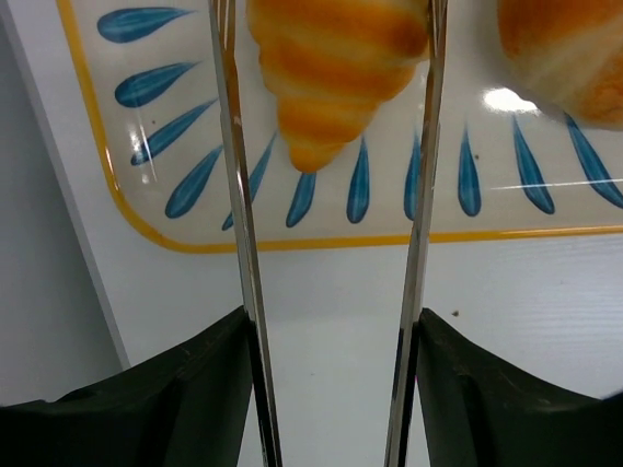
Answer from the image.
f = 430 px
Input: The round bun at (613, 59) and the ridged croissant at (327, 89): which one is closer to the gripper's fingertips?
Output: The ridged croissant
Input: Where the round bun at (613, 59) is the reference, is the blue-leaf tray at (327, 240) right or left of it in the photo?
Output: Left
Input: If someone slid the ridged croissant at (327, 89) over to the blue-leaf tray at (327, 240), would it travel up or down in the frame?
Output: Down
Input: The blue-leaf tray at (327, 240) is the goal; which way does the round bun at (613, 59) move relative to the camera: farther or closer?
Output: Farther
